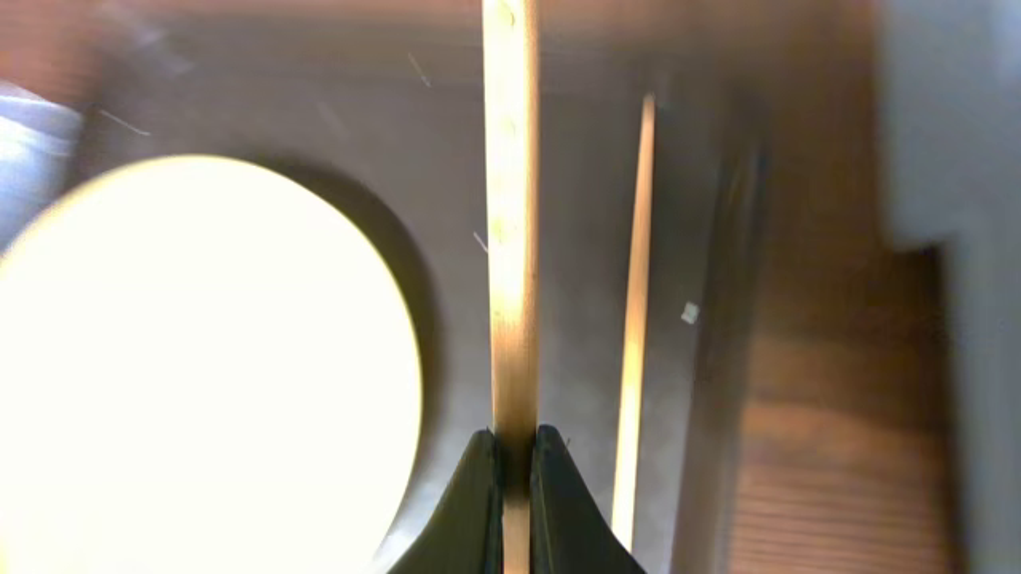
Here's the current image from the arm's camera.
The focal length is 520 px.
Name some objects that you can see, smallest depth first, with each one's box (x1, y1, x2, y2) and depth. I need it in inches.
1. white round plate: [0, 156, 421, 574], 8.8 in
2. dark gray tray: [72, 18, 758, 572], 9.4 in

